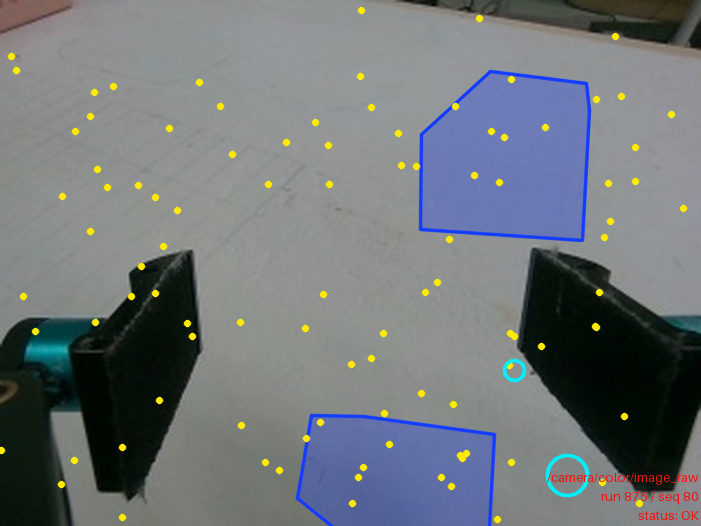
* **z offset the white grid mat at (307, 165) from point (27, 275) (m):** 0.06
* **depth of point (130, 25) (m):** 0.42
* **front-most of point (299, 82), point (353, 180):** point (353, 180)
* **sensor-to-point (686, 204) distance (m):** 0.25
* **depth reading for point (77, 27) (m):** 0.42
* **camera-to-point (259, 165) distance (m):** 0.27
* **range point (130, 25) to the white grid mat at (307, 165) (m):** 0.29
